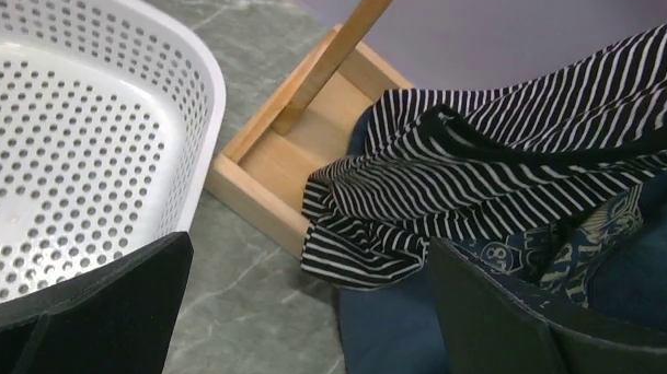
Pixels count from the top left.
Prompt: tool tip to the striped cloth near 459,164, distance please
Response: 11.4cm

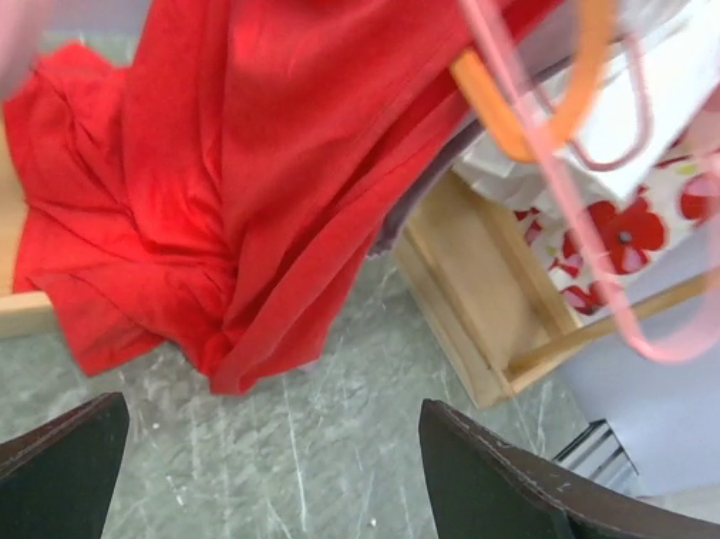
Prompt: tool tip to the red garment near 218,266, distance please
Response: 39.1cm

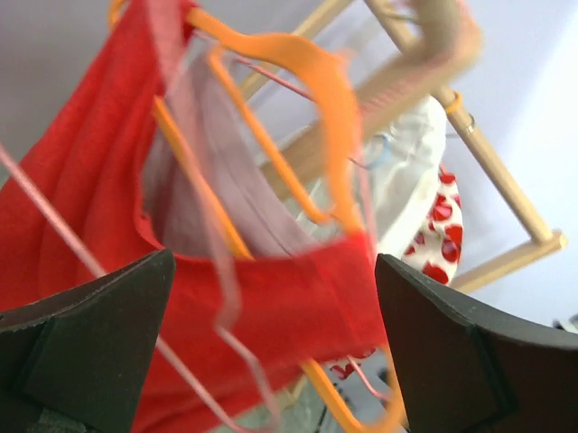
Prompt: tool tip to the red garment near 310,304, distance please
Response: 9.1cm

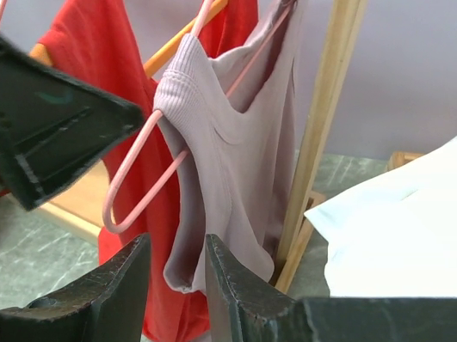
Prompt: tool tip to the fabric near 386,228, distance please
Response: 11.6cm

